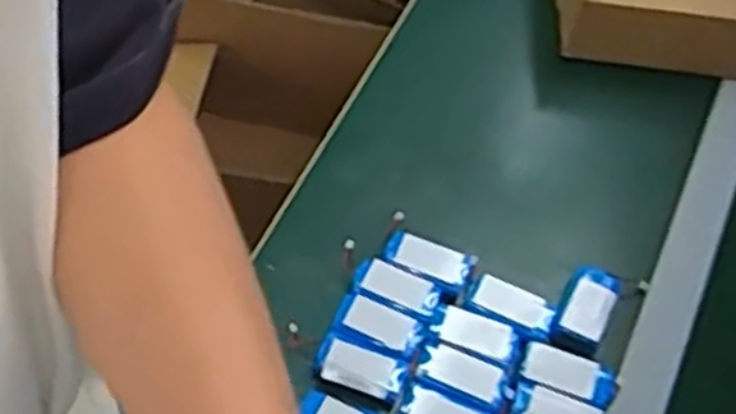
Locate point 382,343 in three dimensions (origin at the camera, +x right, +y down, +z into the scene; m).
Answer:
(0.009, 0.104, 0.749)

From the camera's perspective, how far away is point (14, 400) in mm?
372

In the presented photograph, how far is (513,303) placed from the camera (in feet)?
2.590

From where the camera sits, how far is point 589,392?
749mm

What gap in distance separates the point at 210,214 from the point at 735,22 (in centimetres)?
69.7

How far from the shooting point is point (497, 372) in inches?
29.45

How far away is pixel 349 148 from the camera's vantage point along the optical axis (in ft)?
2.846

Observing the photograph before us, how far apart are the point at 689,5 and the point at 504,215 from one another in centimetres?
25.4

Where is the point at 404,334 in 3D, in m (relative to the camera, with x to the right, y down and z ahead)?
(0.026, 0.098, 0.755)

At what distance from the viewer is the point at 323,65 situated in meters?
1.335

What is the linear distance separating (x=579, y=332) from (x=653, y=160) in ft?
0.691

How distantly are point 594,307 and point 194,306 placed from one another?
1.763 ft

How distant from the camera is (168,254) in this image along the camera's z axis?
326 mm

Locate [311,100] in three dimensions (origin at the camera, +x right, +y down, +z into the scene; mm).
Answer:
(-78, -142, 1300)

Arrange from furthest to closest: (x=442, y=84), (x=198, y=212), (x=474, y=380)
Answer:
(x=442, y=84) > (x=474, y=380) > (x=198, y=212)

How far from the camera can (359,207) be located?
825 mm

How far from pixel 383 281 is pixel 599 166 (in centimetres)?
24.9

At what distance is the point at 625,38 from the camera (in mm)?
941

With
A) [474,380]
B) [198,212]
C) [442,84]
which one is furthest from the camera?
[442,84]

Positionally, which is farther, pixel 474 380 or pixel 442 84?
pixel 442 84

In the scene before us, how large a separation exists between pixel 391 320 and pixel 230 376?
0.469 metres
